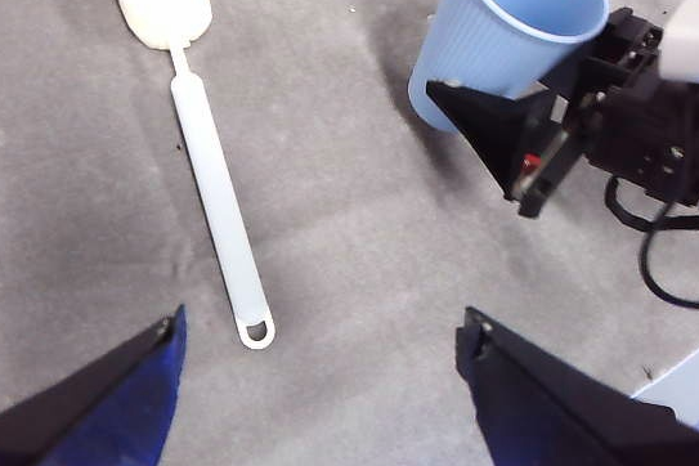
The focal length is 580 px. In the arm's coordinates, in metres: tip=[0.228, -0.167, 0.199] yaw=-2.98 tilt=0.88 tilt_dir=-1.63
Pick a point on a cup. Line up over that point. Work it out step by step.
Cup: pixel (524, 0)
Spot straight below the gripper: (230, 437)
Gap right in the image: about 0.150 m
Gap up in the image: about 0.240 m
Image right, in the arm's axes = (cos(yaw), sin(yaw)) = (cos(-2.98), sin(-2.98)) = (-0.987, -0.161)
Image up, in the arm's axes = (-sin(yaw), cos(yaw)) = (0.161, -0.987)
Move = gap right * image right + gap up * image up = 0.150 * (-0.987, -0.161) + 0.240 * (0.161, -0.987) = (-0.109, -0.261) m
New position = tip + move = (0.228, -0.167) + (-0.109, -0.261) = (0.119, -0.428) m
Distance to move = sqrt((-0.109)^2 + (-0.261)^2) = 0.283 m
Lined up to begin with (within 0.02 m)? 0.283 >= 0.02, so no
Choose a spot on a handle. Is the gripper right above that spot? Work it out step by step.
Handle: pixel (229, 236)
Spot straight below the gripper: (230, 437)
Gap right in the image: about -0.010 m
Gap up in the image: about 0.101 m
Image right, in the arm's axes = (cos(yaw), sin(yaw)) = (cos(-2.98), sin(-2.98)) = (-0.987, -0.161)
Image up, in the arm's axes = (-sin(yaw), cos(yaw)) = (0.161, -0.987)
Move = gap right * image right + gap up * image up = -0.010 * (-0.987, -0.161) + 0.101 * (0.161, -0.987) = (0.026, -0.098) m
New position = tip + move = (0.228, -0.167) + (0.026, -0.098) = (0.254, -0.265) m
Distance to move = sqrt(0.026^2 + (-0.098)^2) = 0.101 m
Lined up (within 0.02 m)? 0.101 >= 0.02, so no
